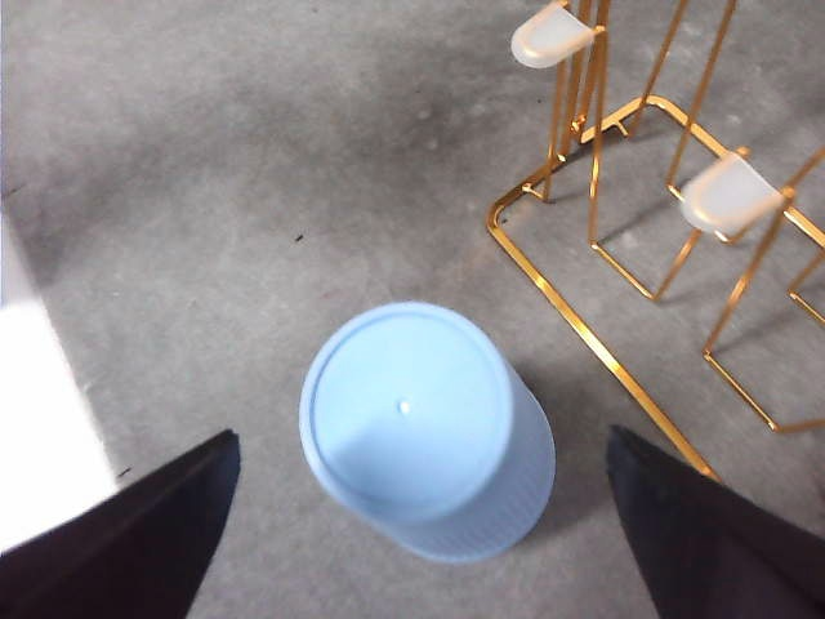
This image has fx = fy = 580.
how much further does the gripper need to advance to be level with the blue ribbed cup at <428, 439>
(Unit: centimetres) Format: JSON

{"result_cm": 3.3}

